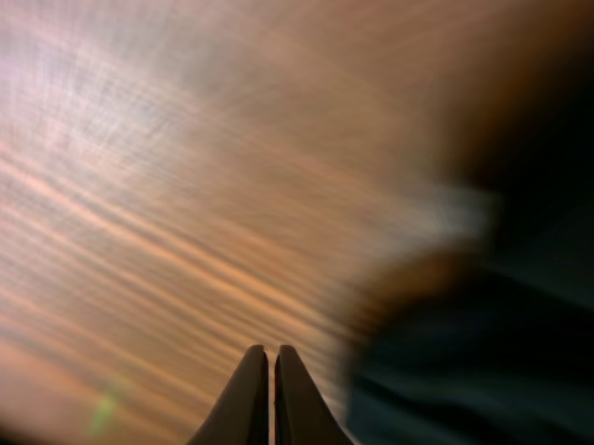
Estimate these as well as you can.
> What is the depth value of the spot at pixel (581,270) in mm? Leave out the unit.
112
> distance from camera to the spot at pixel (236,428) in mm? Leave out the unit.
58
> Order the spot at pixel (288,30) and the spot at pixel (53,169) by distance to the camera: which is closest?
spot at pixel (288,30)
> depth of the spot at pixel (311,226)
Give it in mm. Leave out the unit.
120
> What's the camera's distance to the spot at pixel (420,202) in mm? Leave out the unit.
111
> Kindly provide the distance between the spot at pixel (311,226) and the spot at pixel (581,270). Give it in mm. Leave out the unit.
74
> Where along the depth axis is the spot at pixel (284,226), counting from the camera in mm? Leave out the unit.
122
